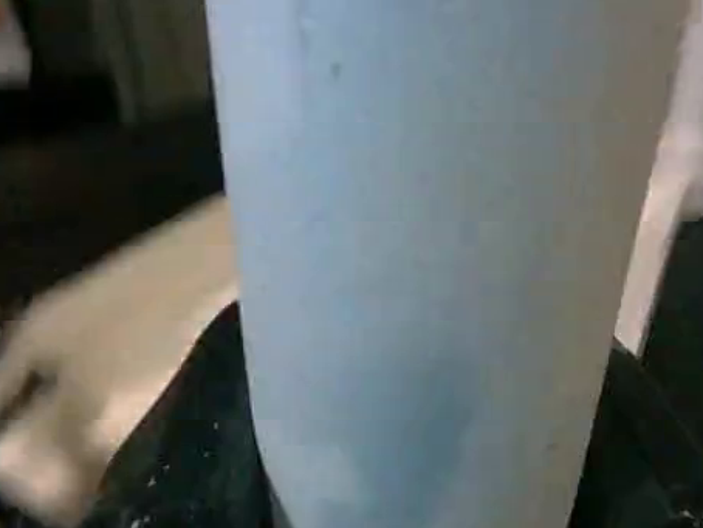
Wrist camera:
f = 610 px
estimated depth of the tube at column 434, row 209 = 0.05 m
the point at column 304, row 476 distance from viewpoint = 0.06 m
depth of the point at column 558, row 152 = 0.05 m
spatial distance the point at column 262, row 353 to the point at column 330, row 525 = 0.02 m
the point at column 262, row 353 camera range = 0.06 m
